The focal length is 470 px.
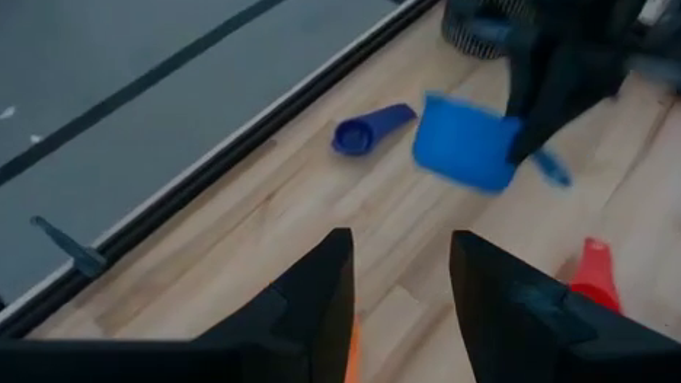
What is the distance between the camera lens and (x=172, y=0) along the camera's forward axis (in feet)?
6.766

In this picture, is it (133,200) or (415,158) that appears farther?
(133,200)

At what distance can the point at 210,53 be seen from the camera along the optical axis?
190.2 centimetres

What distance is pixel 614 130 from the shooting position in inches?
25.15

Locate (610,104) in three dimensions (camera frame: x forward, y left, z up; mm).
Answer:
(663, -397, 128)

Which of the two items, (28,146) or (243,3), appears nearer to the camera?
(28,146)

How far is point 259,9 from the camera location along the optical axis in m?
2.026

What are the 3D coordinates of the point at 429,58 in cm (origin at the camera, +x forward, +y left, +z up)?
(70.4, -13.7, 20.2)

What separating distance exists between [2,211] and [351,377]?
1549 millimetres

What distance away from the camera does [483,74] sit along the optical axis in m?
0.690

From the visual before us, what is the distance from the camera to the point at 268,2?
204.6 centimetres

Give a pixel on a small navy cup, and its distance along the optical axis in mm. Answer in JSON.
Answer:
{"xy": [365, 131], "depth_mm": 618}

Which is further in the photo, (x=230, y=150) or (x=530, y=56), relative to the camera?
(x=230, y=150)

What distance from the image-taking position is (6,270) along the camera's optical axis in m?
1.465

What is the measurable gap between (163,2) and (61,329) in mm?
1895

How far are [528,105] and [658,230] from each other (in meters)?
0.396

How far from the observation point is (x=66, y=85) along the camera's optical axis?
182.4 centimetres

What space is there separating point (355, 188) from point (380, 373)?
0.219 metres
